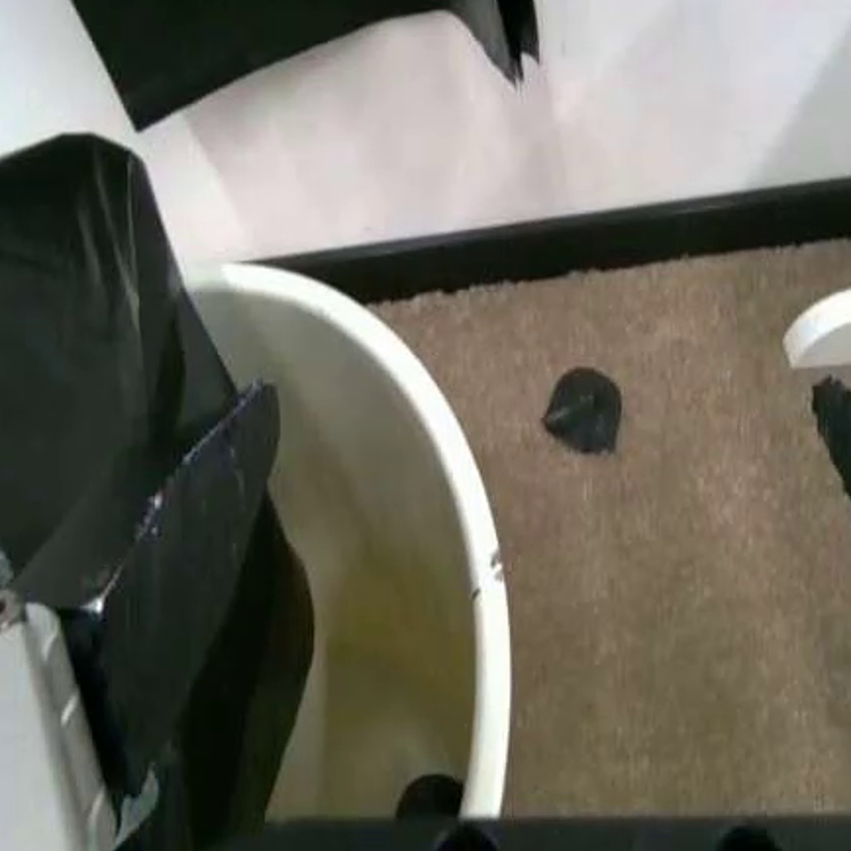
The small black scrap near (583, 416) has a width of 2 inches.
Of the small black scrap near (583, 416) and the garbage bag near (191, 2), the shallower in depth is the garbage bag.
